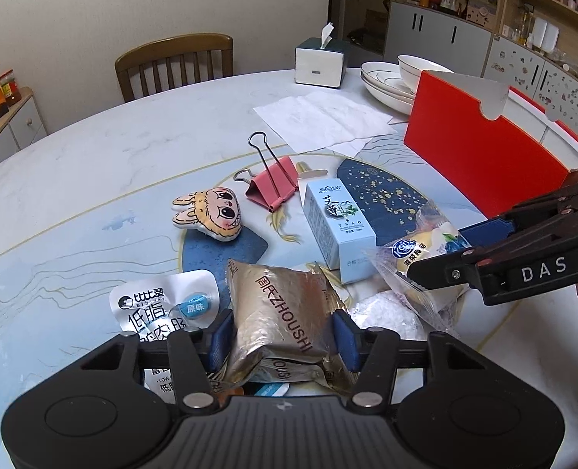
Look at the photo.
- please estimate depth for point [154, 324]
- 148 millimetres from the camera.
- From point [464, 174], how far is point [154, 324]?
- Somewhere around 336 millimetres.
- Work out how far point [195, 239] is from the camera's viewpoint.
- It's 236 millimetres away.
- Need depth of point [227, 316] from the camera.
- Estimated at 128 millimetres.
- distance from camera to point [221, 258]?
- Close to 224 millimetres.
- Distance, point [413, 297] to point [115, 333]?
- Just about 209 millimetres.
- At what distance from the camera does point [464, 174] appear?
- That's 285 millimetres.
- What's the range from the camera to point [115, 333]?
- 175 millimetres from the camera.
